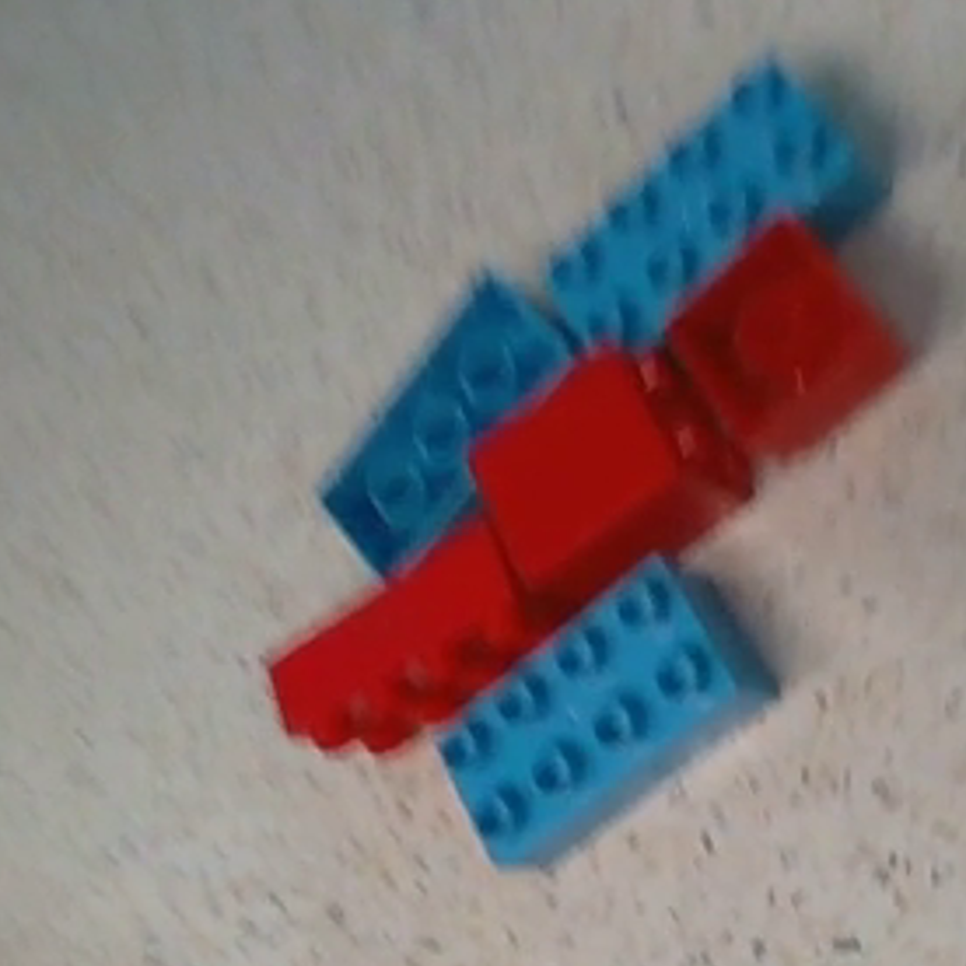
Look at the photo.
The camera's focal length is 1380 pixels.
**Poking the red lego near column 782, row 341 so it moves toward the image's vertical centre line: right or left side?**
right

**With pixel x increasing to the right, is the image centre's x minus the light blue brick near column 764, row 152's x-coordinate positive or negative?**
negative

